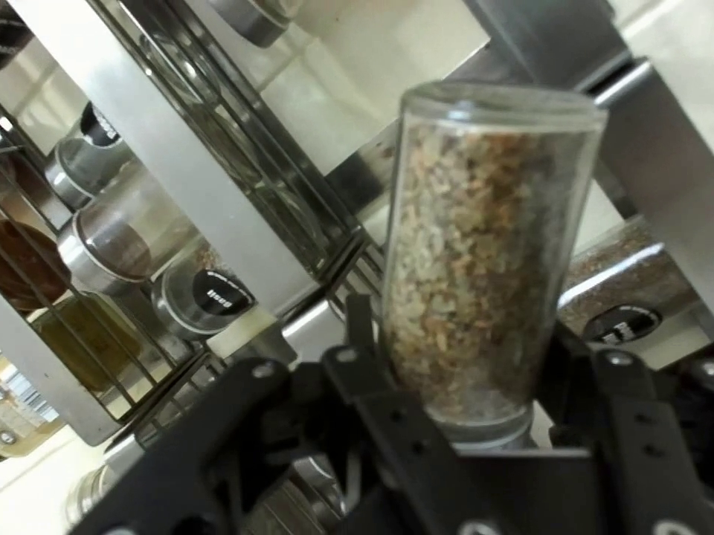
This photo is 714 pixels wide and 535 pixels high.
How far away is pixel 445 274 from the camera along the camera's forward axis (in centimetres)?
12.1

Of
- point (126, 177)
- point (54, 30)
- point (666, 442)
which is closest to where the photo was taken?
point (666, 442)

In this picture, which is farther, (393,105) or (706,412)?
(393,105)

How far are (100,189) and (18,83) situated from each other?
0.335 feet

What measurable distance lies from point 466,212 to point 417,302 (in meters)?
0.03

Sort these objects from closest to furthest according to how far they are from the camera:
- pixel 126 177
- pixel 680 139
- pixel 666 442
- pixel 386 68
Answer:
pixel 666 442 < pixel 680 139 < pixel 126 177 < pixel 386 68

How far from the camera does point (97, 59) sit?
0.634 ft

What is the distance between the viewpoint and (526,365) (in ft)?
0.43

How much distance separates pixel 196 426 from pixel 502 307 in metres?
0.07

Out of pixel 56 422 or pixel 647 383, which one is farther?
pixel 56 422

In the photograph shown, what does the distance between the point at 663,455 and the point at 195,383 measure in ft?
0.87

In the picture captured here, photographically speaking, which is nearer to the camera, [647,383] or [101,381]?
[647,383]

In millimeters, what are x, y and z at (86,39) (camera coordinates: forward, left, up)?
(192, 96, 81)

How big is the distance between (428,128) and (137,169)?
164 mm

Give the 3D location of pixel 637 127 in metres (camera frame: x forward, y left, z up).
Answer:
(0.165, -0.083, 0.042)

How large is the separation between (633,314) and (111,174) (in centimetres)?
23.4

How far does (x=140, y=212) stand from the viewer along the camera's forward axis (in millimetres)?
236

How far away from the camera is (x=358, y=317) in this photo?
14.6cm

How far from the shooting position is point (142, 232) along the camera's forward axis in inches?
9.49

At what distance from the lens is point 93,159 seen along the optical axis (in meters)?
0.26

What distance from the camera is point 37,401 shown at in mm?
268

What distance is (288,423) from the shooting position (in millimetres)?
115

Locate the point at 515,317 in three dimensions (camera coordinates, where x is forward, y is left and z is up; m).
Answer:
(0.123, -0.035, -0.011)
